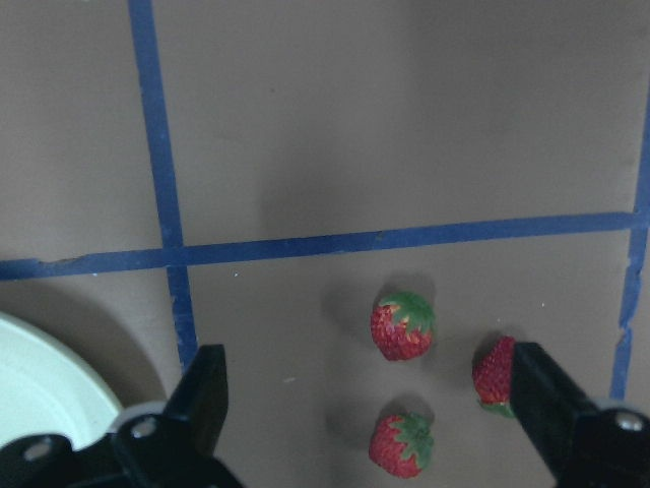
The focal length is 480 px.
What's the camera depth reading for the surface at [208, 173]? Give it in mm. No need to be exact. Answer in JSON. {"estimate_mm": 219}
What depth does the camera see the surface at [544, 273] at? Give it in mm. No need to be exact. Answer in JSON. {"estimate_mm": 249}
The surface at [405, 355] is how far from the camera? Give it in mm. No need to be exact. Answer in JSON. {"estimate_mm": 225}
